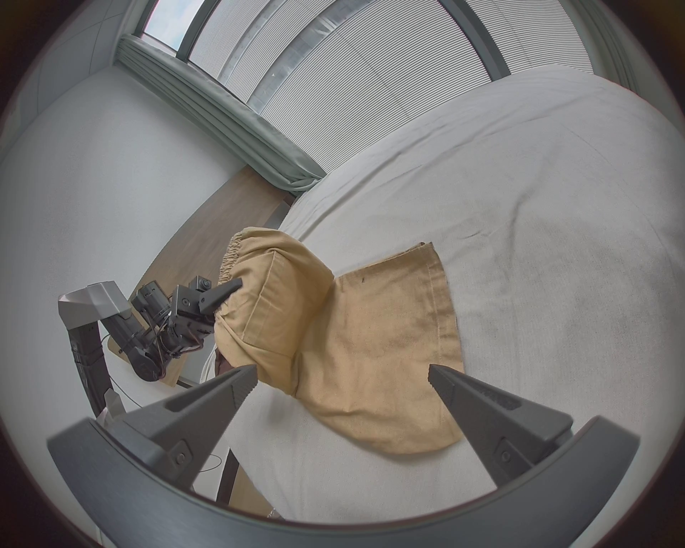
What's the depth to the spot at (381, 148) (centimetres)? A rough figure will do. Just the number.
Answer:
76
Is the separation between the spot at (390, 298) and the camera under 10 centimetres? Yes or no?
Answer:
no
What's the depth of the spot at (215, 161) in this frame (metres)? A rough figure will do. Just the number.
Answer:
1.03
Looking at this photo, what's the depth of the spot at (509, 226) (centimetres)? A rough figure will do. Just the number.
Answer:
18
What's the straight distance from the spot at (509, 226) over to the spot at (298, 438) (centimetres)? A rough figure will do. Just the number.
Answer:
42
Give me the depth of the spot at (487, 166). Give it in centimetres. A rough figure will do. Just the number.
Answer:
26
